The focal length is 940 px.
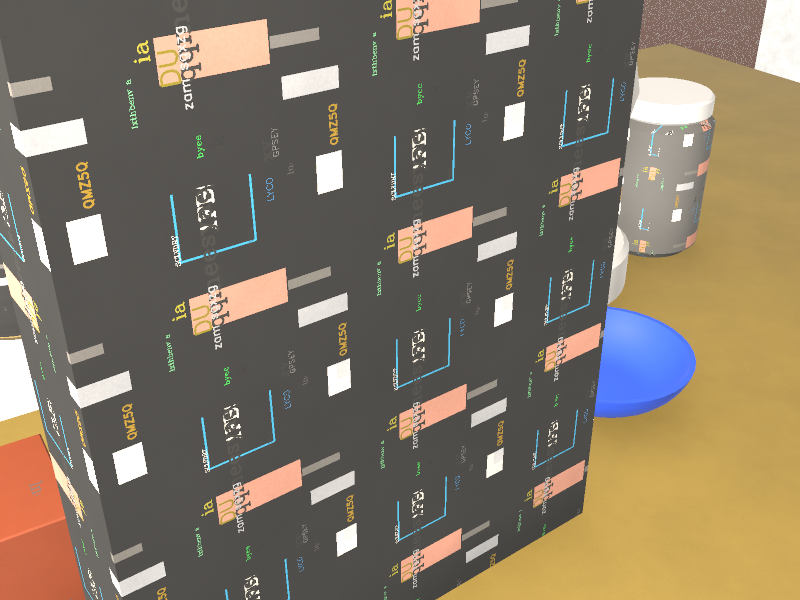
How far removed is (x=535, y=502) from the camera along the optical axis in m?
0.439

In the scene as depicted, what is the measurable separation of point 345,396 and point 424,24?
0.427ft

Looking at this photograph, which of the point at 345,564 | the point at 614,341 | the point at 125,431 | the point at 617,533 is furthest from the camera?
the point at 614,341

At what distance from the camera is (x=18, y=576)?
15.34 inches

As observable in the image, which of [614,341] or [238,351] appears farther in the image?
[614,341]

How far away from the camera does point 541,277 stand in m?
0.374

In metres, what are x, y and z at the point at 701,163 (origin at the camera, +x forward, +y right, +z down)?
(0.674, 0.216, -0.098)

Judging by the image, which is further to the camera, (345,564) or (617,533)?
(617,533)

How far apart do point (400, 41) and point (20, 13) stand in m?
0.112

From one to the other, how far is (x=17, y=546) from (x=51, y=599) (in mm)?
35

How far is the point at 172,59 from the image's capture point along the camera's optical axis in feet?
0.804

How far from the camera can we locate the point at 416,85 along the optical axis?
297 mm

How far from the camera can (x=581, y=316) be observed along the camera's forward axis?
401 mm

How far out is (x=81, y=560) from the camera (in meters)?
0.354

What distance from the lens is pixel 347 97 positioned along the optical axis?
0.929 feet

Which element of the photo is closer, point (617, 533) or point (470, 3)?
point (470, 3)

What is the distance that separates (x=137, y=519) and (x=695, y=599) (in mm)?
256

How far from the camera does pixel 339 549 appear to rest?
0.367 m

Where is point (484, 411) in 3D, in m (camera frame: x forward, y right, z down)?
(0.387, 0.035, 0.046)

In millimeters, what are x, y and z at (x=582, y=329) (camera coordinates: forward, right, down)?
(406, 79, 13)

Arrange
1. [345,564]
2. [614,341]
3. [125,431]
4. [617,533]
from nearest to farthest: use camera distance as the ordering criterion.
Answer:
[125,431] < [345,564] < [617,533] < [614,341]

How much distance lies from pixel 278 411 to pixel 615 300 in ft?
1.271

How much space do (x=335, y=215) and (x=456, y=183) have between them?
50mm
